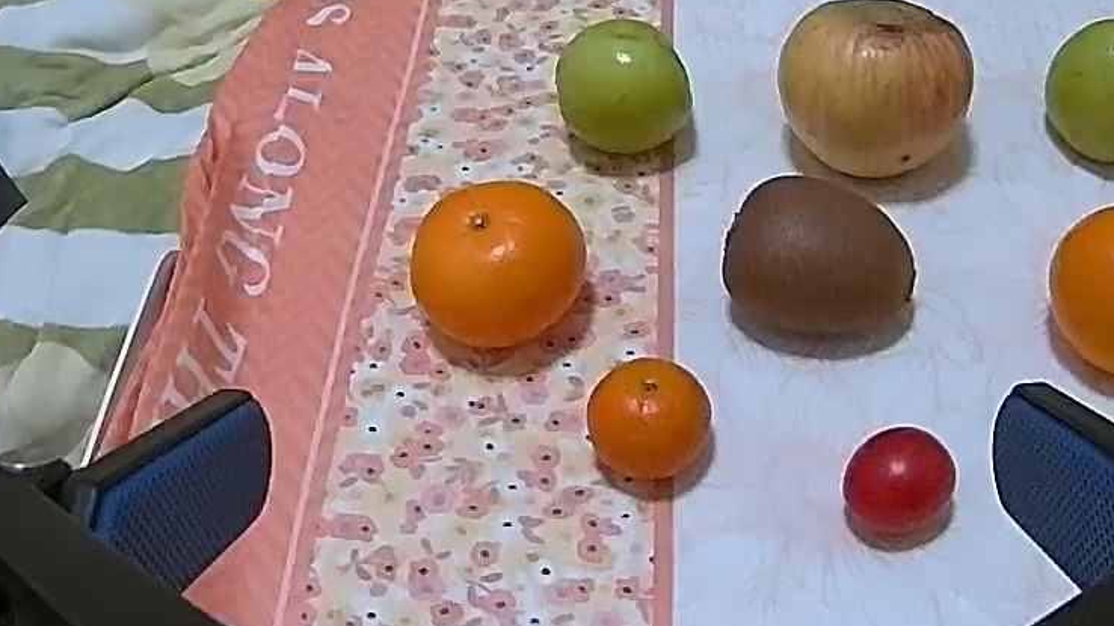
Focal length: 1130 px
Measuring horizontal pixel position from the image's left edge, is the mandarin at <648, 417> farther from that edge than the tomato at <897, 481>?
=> no
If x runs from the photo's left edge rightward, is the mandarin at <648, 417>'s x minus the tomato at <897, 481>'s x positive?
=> no
